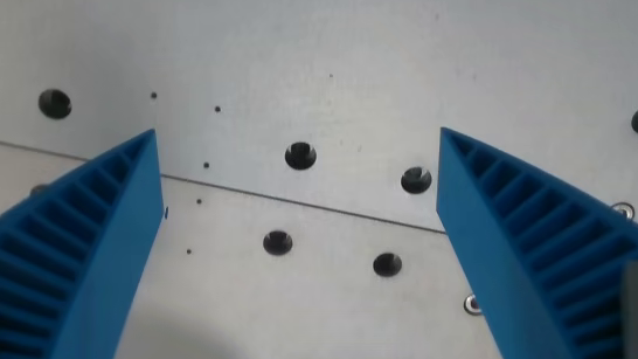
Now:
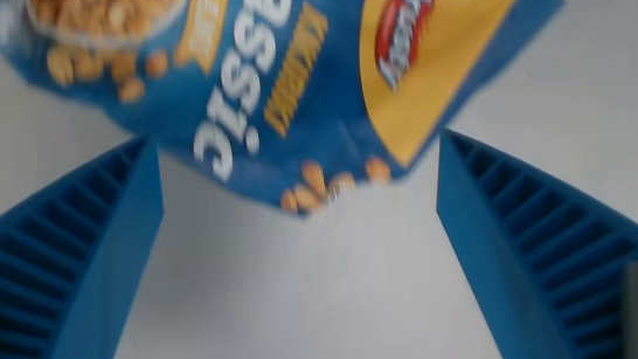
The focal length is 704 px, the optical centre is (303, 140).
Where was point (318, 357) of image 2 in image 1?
[288, 86]
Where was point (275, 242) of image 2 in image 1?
out of view
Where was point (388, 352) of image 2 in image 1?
[354, 91]
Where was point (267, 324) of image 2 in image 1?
[244, 43]
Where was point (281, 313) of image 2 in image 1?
[259, 33]
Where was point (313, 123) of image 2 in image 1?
out of view
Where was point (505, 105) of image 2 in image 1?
out of view
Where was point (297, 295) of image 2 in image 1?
[277, 15]
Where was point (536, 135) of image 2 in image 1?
out of view
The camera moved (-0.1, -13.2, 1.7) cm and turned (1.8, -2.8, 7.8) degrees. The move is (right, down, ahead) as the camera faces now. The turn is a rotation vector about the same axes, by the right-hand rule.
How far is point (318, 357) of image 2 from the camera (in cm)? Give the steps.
In image 1: (288, 86)
Lens distortion: small
Corrected for the turn = (288, 86) rotated by (-1.8, 2.8, -7.8) degrees = (317, 108)
Disparity in y = 108 - 357 = -249 px
Pixels from centre = 108 - 140 = -32 px
Depth = (focal length * move down - pixels from centre * move ahead) / disparity = (704 * (-13.2) - (-32) * 1.7) / (-249) = (-9292.8 - (-54.4)) / (-249) = -9238.4 / (-249) = 37.1 cm
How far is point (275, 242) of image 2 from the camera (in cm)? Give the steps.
In image 1: out of view, so can't triangulate
Estimated depth ~ 34.6 cm
